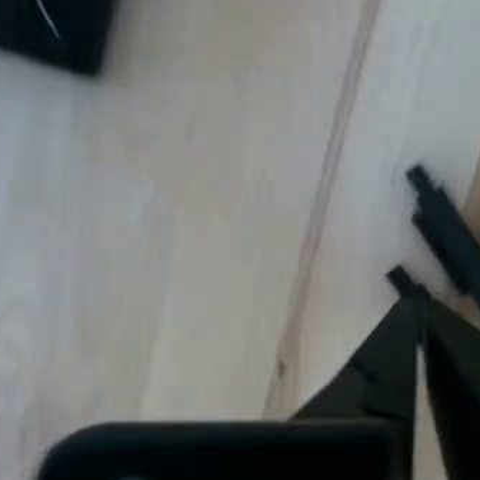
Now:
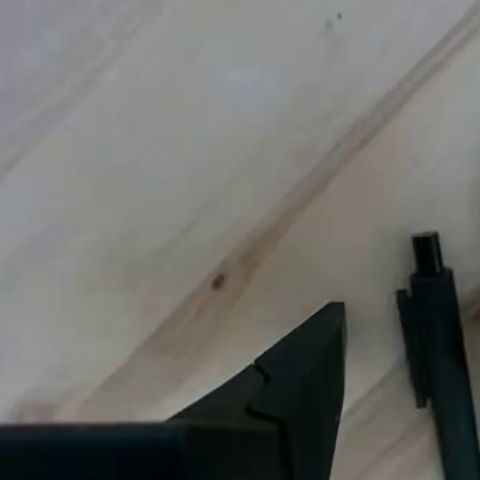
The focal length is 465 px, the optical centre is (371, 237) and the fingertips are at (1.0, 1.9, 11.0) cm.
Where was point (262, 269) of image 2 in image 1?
[302, 344]
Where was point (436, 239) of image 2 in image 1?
[400, 268]
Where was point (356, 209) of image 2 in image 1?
[338, 278]
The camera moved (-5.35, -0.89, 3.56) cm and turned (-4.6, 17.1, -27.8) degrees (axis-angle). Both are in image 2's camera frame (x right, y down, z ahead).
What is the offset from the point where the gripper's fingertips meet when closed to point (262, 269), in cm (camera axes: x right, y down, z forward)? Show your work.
In image 1: (302, 344)
Lens distortion: small
Corrected for the turn = (302, 344) rotated by (4.6, -17.1, 27.8) degrees = (117, 232)
Shift in x = 117 − 262 = -145 px
Pixels from centre = 117 − 371 = -254 px
Depth = (focal length × move right − pixels from centre × move ahead) / shift = (465 × (-5.35) − (-254) × 3.56) / (-145) = (-2487.75 − (-904.24)) / (-145) = -1583.51 / (-145) = 10.9 cm
Right of the camera = (x − centre x) × depth / focal length = (262 − 371) × 10.9 / 465 = -2.6 cm
Down from the camera = (y − centre y) × depth / focal length = (269 − 237) × 10.9 / 465 = 0.8 cm
From the fingertips = (right, down, depth) − fingertips = (-2.6, 0.8, 10.9) − (1.0, 1.9, 11.0) = (-3.6, -1.1, -0.1) cm
Between the fingers? maybe
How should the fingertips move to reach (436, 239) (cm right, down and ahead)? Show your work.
In image 1: (400, 268)
Lens distortion: small
Corrected for the turn = (400, 268) rotated by (4.6, -17.1, 27.8) degrees = (255, 208)
Shift in x = 255 − 436 = -181 px
Pixels from centre = 255 − 371 = -116 px
Depth = (focal length × move right − pixels from centre × move ahead) / shift = (465 × (-5.35) − (-116) × 3.56) / (-181) = (-2487.75 − (-412.96)) / (-181) = -2074.79 / (-181) = 11.5 cm
Right of the camera = (x − centre x) × depth / focal length = (436 − 371) × 11.5 / 465 = 1.6 cm
Down from the camera = (y − centre y) × depth / focal length = (239 − 237) × 11.5 / 465 = 0.0 cm
From the fingertips = (right, down, depth) − fingertips = (1.6, 0.0, 11.5) − (1.0, 1.9, 11.0) = (0.6, -1.9, 0.5) cm
Between the fingers? maybe
